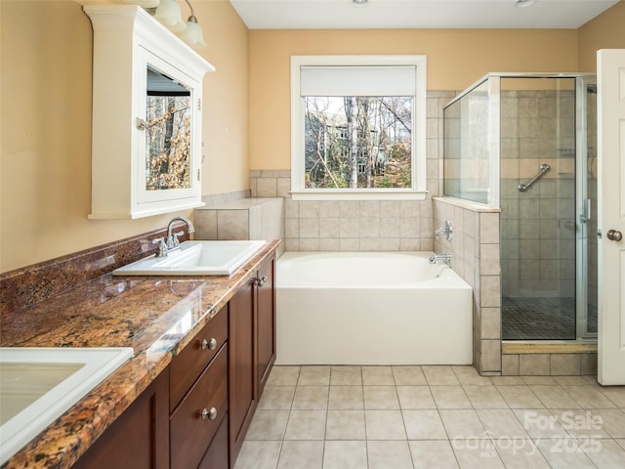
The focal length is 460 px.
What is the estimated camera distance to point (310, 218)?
424 centimetres

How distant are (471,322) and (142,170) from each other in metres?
2.25

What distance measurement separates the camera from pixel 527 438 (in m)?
2.11

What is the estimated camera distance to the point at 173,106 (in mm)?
2000

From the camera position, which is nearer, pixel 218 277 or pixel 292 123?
pixel 218 277

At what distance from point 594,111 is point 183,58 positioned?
2465 mm

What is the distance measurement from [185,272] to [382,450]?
46.2 inches

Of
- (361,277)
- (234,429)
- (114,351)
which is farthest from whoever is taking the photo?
(361,277)

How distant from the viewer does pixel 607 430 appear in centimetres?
216

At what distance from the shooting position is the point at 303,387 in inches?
106

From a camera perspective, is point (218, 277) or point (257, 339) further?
point (257, 339)

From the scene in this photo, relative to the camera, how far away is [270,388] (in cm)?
268

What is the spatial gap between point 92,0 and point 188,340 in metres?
1.33

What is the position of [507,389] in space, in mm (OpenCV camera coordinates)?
(1118, 888, 2643)

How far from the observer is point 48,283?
1413 millimetres

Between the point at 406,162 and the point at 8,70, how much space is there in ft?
11.4

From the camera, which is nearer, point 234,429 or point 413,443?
point 234,429

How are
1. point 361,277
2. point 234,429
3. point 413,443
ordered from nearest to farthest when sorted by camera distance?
point 234,429
point 413,443
point 361,277

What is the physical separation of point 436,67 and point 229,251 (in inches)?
112

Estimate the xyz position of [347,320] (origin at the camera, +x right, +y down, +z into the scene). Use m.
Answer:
(0.23, 0.57, 3.01)

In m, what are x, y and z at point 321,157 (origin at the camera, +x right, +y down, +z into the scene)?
(0.09, -0.72, 4.31)

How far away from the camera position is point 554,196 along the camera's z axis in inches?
120

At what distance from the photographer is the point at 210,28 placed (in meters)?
3.00
